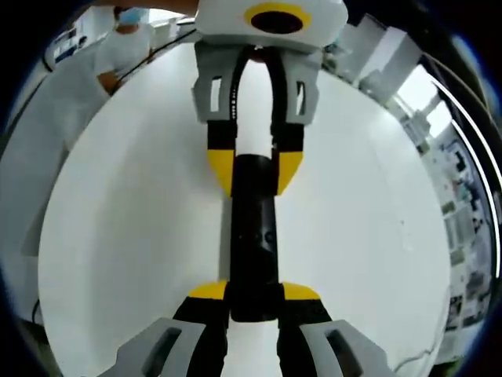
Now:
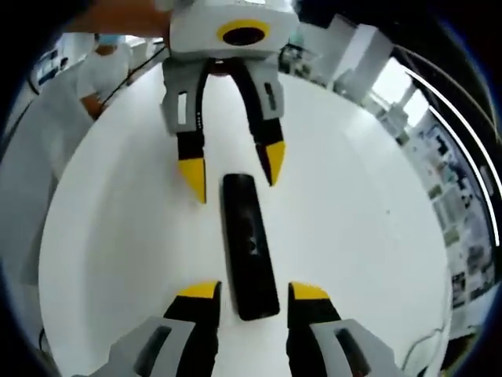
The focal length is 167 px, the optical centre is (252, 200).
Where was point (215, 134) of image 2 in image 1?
hidden
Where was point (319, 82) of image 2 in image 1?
[345, 78]
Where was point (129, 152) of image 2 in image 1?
[144, 132]
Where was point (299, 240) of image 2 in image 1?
[310, 241]
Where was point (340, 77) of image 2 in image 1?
[366, 76]
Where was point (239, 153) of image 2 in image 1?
[259, 143]
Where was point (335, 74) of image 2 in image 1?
[362, 72]
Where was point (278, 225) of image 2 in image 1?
[292, 222]
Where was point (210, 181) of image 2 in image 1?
hidden
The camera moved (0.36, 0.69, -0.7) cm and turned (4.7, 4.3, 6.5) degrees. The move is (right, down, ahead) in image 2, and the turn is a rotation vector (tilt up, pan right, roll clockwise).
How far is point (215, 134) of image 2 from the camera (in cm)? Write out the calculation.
In image 1: hidden, so can't triangulate
Depth ≈ 24.2 cm
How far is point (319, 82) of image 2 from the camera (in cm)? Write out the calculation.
In image 1: (345, 78)
Lens distortion: too large to triangulate
Depth ≈ 177.1 cm
